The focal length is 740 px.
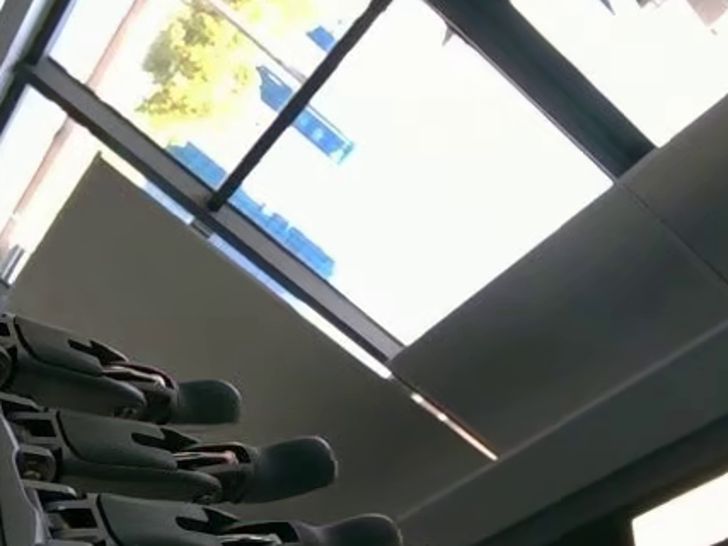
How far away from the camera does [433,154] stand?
9.702ft

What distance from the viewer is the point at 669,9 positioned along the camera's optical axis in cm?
266.1

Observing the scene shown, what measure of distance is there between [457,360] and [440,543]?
1035 millimetres

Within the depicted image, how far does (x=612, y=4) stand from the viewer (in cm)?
267.2

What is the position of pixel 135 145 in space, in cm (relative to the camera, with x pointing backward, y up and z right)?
(-296.5, 52.0, -93.8)

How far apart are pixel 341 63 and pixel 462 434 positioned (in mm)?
1687

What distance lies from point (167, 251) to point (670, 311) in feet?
6.685

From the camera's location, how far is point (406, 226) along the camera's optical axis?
10.188 ft

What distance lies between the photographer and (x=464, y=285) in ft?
10.481

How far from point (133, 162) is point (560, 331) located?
1.891 m

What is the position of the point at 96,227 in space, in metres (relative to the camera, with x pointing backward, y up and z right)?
(-2.987, 0.189, -1.116)

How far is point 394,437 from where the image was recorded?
338.2cm

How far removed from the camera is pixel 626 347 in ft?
10.150

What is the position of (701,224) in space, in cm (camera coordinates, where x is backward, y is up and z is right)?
(-283.8, 17.7, 124.3)

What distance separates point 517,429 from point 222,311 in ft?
4.638

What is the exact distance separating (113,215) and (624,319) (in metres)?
2.120

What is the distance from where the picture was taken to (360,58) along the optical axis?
2.824m

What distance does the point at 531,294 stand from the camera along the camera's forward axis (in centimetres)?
303.9
